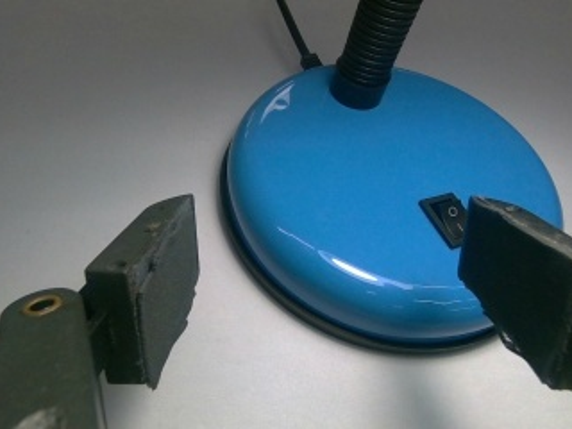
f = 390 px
The distance between the lens and the black rocker switch at (449, 217) is 134 millimetres.
Comparing pixel (415, 326) with pixel (113, 292), the nearer to the camera is pixel (113, 292).
The actual distance between pixel (145, 95) and the black rocker switch at (449, 217) is close to 156 millimetres.
In this image, pixel (440, 336) is behind pixel (492, 261) by roughly 42 millimetres.
When pixel (286, 106) and pixel (145, 95) are compared by distance to the camera, the closer is pixel (286, 106).
distance from pixel (286, 106) to pixel (188, 140) is roughly 50 millimetres
In this image, the depth of pixel (188, 140) is roughly 182 millimetres.
